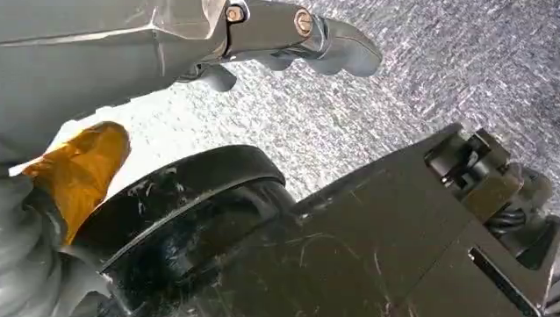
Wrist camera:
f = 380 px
Camera distance of the spot at pixel column 534, row 9 in cm? Leave out the unit. 47.4
How far into the scene is the spot at pixel column 294, row 279, counting from the camera in cm? Leave out the unit. 10.9
how far away is the spot at pixel column 461, row 273 from the camera in this shot
Measure in cm. Leave out the unit. 13.3
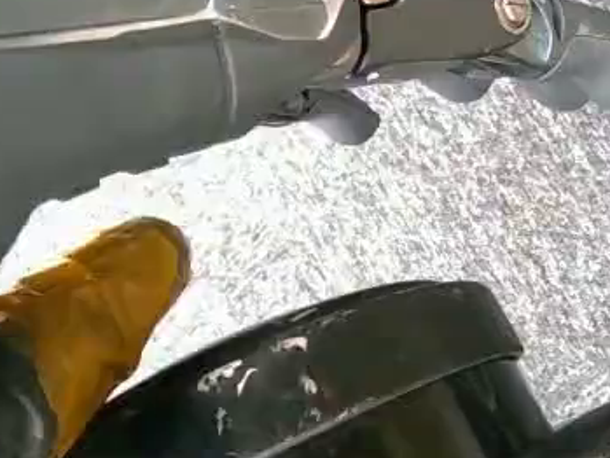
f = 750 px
Camera distance of the spot at pixel column 275, row 247 in cm? Leave out the unit. 81.0
How far into the scene is the spot at pixel column 259, row 151, counting from the camera in cm? Leave out the unit. 81.8
how far away is the spot at pixel column 198, row 179 from the camera in this shot
Measure in cm. Leave out the unit. 88.5
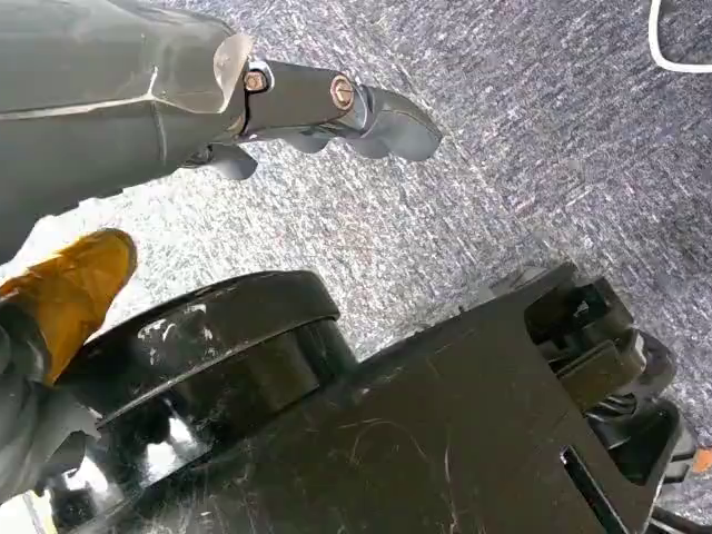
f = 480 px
Camera distance of the spot at pixel column 125, row 340 in cm? Leave out the unit. 10.5
How far into the scene is the spot at pixel column 422, row 215, counting from the camera in cm? Leave out the unit. 59.1
how far away is the spot at pixel column 405, row 20 from the camera in this shot
Measure in cm. Leave out the unit. 58.0
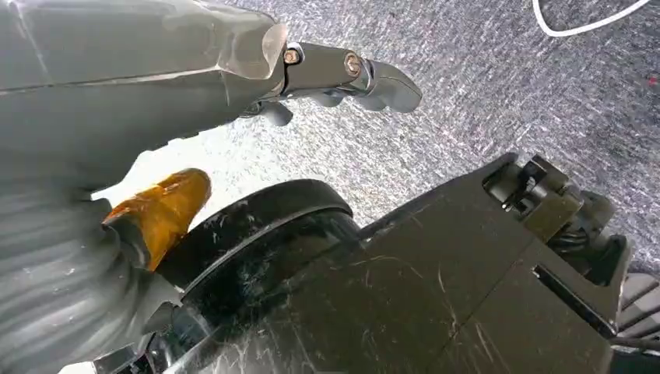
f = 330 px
Camera distance of the spot at pixel column 181, row 241 in cm? Leave out the unit. 11.1
How far into the scene is the spot at pixel column 311, row 347, counting from the camera in cm? Leave out the unit. 9.0
how far away is the spot at pixel column 328, row 135 from the camera in this shot
Measure in cm. Leave out the unit. 67.9
